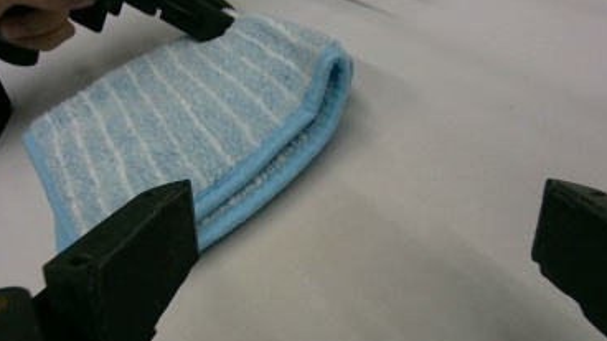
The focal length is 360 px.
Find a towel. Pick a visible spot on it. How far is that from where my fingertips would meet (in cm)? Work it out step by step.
Where the fingertips would meet: at (359, 188), depth ≈ 11.2 cm
Towel: at (213, 114), depth ≈ 17.5 cm
Forward = object depth - fingertip depth = 17.5 - 11.2 = 6.3 cm
Right of the fingertips ≈ -6.6 cm
Down from the fingertips ≈ -3.3 cm
Straight-line distance = sqrt(forward^2 + right^2 + down^2) = sqrt(6.3^2 + (-6.6)^2 + (-3.3)^2) = 9.7 cm
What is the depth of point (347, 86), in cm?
16.2
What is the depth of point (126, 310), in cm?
6.4
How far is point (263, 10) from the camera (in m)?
0.27
